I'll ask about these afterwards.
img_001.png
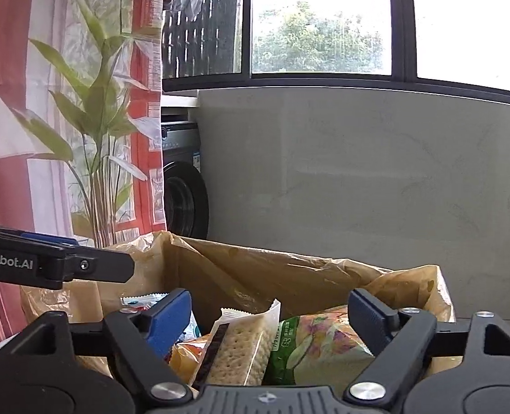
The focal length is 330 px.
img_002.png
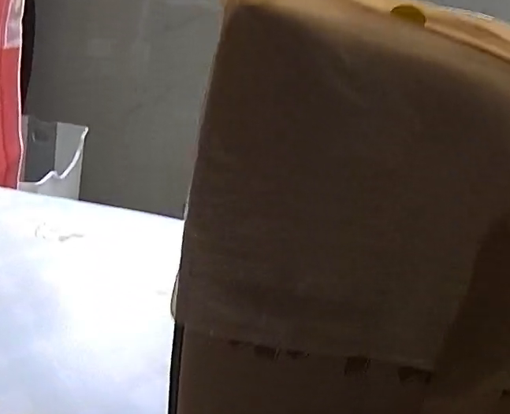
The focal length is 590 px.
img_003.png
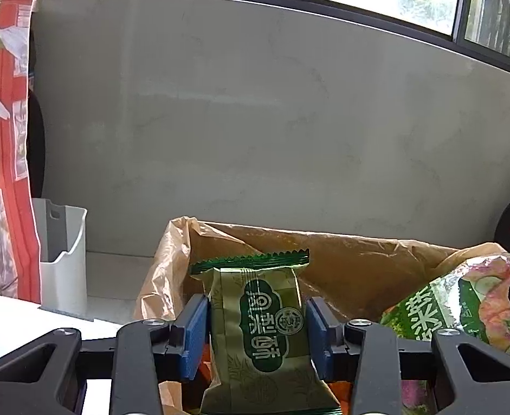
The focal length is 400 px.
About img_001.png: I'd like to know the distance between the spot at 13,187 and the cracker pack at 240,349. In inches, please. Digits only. 21.2
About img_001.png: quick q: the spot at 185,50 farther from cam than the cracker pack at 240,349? yep
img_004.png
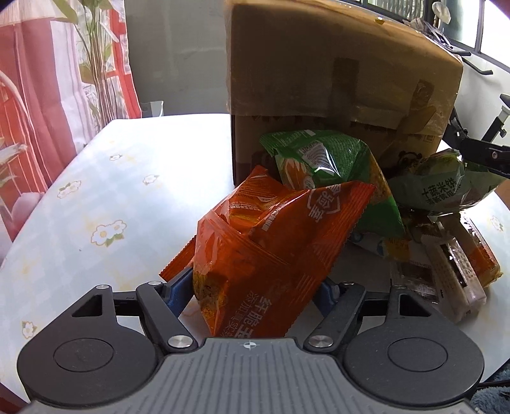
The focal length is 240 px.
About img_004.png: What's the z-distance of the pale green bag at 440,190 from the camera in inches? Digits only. 7.7
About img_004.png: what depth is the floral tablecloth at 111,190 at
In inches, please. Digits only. 11.5
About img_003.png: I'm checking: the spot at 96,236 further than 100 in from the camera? nope
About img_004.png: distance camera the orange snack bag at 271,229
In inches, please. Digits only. 4.3
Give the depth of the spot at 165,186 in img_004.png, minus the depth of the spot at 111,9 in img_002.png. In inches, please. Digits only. -42.9
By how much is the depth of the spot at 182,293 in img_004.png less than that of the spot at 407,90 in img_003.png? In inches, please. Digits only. 52.8
